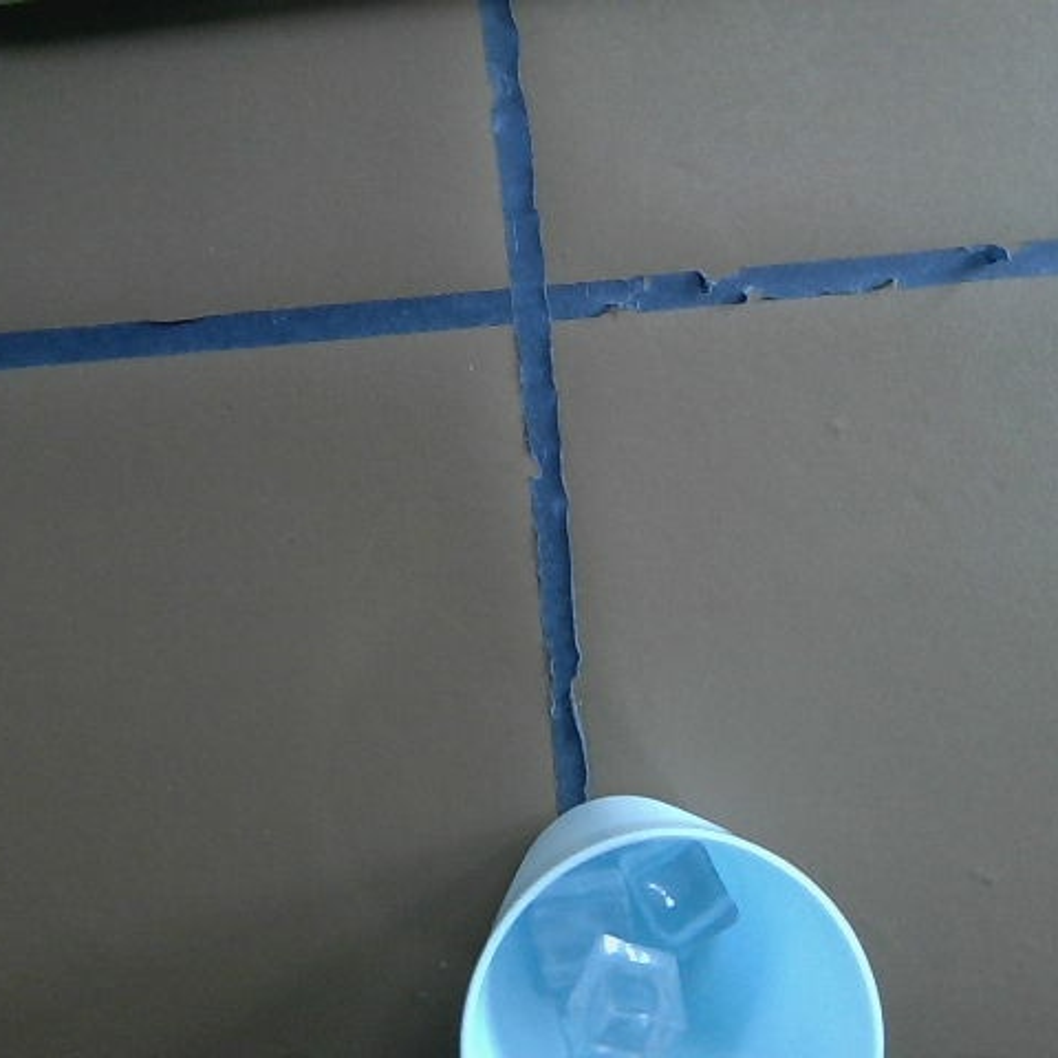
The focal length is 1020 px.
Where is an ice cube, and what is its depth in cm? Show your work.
Position in the image: (622, 1003)
Edges: (569, 996), (682, 996)
Size in pixels = 682 − 569 = 113 px
True size ≈ 2.8 cm
Depth = focal length × true size / size in pixels = 1020 × 2.8 / 113 = 25.3 cm
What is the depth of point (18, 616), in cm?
26.9
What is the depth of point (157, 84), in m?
0.28
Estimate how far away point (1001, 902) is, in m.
0.27
